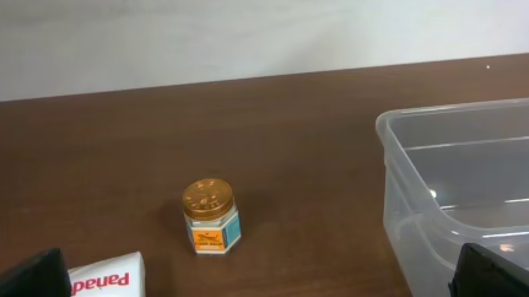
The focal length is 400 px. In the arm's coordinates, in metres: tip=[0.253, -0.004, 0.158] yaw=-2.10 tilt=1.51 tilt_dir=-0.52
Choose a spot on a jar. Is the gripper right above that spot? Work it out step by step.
Jar: at (210, 215)
Going straight down, the gripper lands: below the image
Gap right in the image ≈ -0.048 m
Gap up in the image ≈ 0.156 m
Image right, in the arm's axes = (cos(yaw), sin(yaw)) = (cos(-2.10), sin(-2.10)) = (-0.505, -0.863)
Image up, in the arm's axes = (-sin(yaw), cos(yaw)) = (0.863, -0.505)
Move = gap right × image right + gap up × image up = -0.048 × (-0.505, -0.863) + 0.156 × (0.863, -0.505) = (0.159, -0.037) m
Goal = tip + move = (0.253, -0.004) + (0.159, -0.037) = (0.412, -0.041) m
Length of the move = √(0.159² + (-0.037)²) = 0.163 m
Lined up (within 0.02 m)? 0.163 ≥ 0.02, so no
